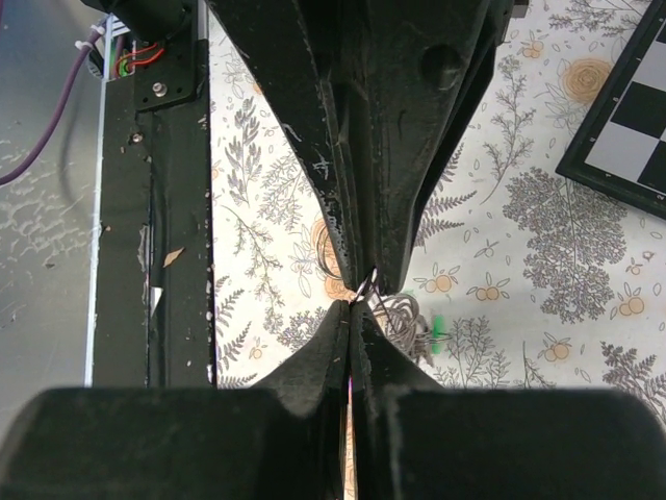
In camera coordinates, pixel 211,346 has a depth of 15.3 in.
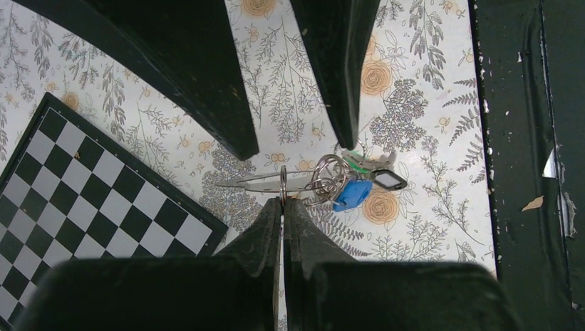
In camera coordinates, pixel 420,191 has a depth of 13.3 in.
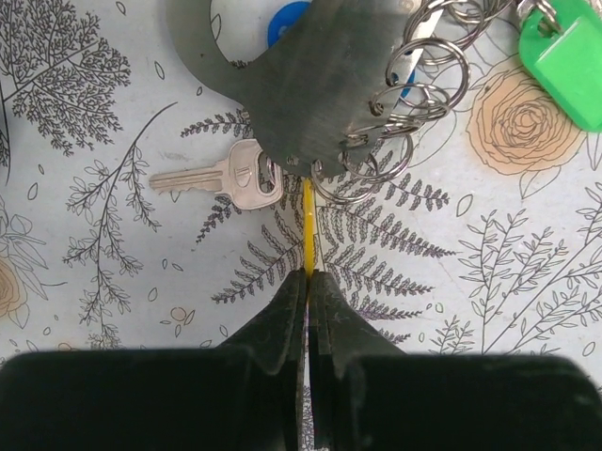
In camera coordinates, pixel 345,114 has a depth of 5.1 in.
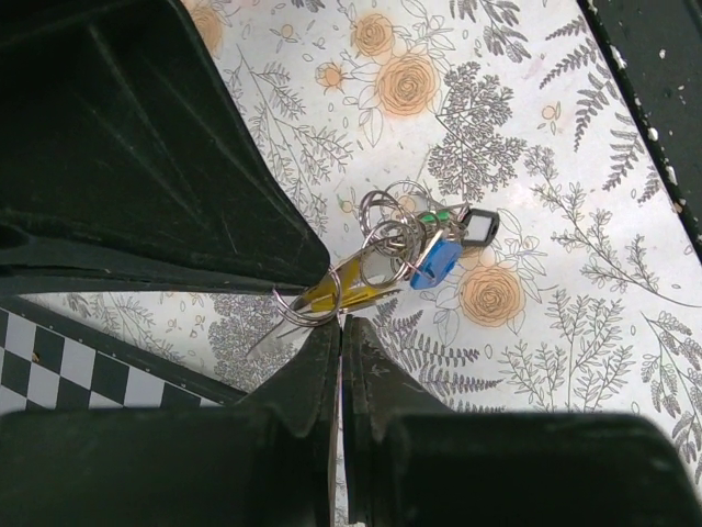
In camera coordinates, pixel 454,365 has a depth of 12.2 in.
